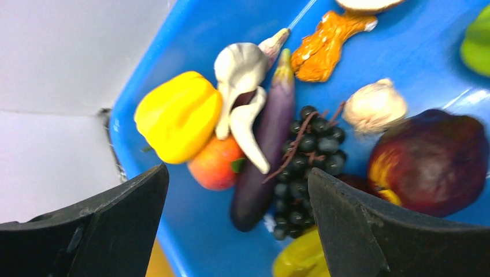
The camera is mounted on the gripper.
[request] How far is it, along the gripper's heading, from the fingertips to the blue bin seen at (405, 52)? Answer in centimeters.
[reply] 12.8
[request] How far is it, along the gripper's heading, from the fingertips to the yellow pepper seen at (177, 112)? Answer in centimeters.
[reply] 9.5
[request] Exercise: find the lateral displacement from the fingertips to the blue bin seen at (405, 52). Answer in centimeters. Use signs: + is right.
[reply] 15.3
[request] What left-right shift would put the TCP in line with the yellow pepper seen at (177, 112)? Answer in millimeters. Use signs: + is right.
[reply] -60
